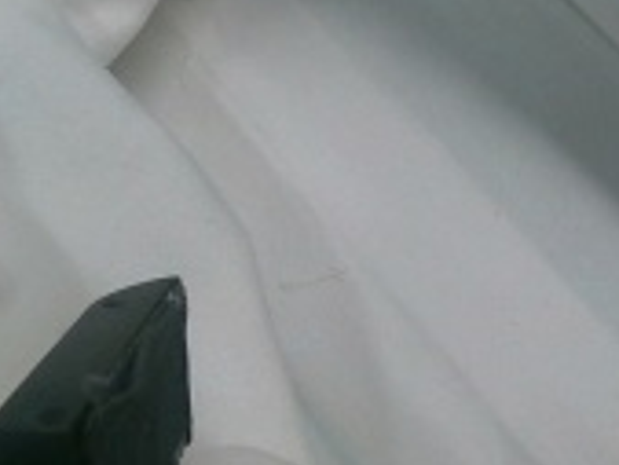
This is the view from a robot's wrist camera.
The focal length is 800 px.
1. Compare the depth of the spot at <192, 346> and the spot at <67, 448>. Which is farther?
Between the spot at <192, 346> and the spot at <67, 448>, the more distant from the lens is the spot at <192, 346>.
2. From the camera, how far is the spot at <214, 199>?
In camera coordinates, the spot at <214, 199> has a depth of 6.9 in.
3. What depth would a depth sensor at the camera report for the spot at <602, 203>?
The estimated depth of the spot at <602, 203> from the camera is 7.7 in.
4. How far away from the viewer does the spot at <327, 411> sit?
The z-distance from the camera to the spot at <327, 411> is 7.1 in.
5. What's the distance between the spot at <192, 346> and the spot at <327, 411>?
In the real scene, the spot at <192, 346> and the spot at <327, 411> are separated by 1.5 in, point to point.
6. Guess how far the spot at <137, 463> is from the lens.
The spot at <137, 463> lies at roughly 3.1 in from the camera.
